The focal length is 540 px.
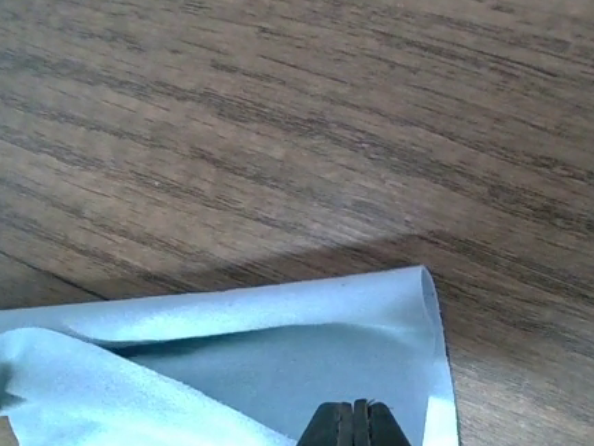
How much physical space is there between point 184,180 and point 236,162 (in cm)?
1.5

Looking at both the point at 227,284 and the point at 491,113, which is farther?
the point at 227,284

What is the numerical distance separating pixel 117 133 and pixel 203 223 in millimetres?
31

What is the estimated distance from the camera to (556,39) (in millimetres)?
97

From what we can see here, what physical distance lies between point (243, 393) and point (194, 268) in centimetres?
3.3

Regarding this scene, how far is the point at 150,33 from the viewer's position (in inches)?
4.97

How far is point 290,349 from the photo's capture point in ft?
0.418

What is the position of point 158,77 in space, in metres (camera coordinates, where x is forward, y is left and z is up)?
(0.128, 0.032, 0.034)

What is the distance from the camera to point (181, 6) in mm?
122

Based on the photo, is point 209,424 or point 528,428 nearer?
point 528,428

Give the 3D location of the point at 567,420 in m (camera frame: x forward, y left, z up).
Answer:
(0.109, -0.058, -0.043)

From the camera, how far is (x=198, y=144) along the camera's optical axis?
12.8 centimetres

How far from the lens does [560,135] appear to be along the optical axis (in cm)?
10.0

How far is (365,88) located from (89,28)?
2.70 inches

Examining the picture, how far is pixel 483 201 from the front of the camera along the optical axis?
10.7 centimetres

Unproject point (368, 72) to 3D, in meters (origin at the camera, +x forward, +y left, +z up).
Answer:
(0.111, -0.015, 0.031)

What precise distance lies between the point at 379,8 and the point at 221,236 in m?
0.062

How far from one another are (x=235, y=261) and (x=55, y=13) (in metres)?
0.073

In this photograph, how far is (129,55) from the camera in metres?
0.129

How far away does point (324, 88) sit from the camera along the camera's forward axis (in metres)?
0.114

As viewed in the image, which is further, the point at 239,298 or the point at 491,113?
the point at 239,298

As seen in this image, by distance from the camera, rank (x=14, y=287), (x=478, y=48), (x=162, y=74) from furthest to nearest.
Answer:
(x=14, y=287)
(x=162, y=74)
(x=478, y=48)

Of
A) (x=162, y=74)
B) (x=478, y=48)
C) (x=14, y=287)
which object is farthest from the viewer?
(x=14, y=287)
